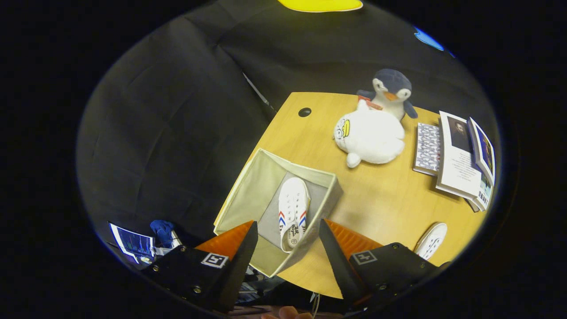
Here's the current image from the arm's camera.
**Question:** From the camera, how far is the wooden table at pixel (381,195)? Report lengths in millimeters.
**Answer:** 313 millimeters

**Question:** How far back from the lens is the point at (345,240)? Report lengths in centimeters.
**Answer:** 9.6 centimeters

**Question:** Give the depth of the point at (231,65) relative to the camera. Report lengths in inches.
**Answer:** 25.1 inches

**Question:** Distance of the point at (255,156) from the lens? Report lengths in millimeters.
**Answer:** 339 millimeters

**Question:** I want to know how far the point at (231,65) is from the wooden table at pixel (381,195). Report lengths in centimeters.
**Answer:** 103.7 centimeters

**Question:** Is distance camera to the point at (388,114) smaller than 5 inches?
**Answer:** No

